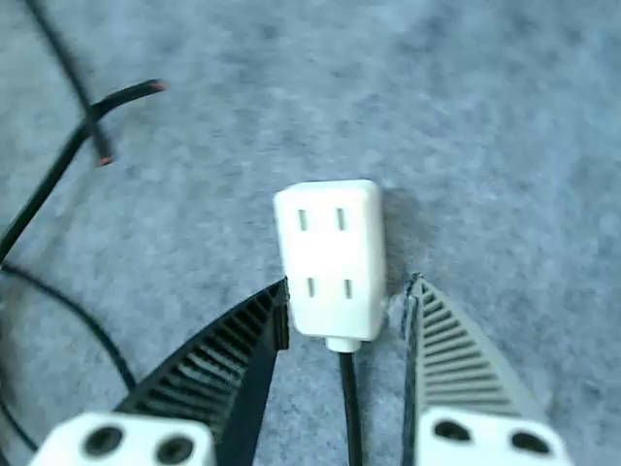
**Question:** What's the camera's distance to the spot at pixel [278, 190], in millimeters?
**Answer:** 151 mm

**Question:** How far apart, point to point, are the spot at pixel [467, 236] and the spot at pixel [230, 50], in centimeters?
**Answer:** 9.6 cm

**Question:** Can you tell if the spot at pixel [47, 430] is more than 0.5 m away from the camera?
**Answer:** no

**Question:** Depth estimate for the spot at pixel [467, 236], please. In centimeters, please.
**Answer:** 13.4 cm

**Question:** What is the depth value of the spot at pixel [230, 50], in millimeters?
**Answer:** 144 mm

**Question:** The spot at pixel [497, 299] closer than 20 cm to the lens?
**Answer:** yes

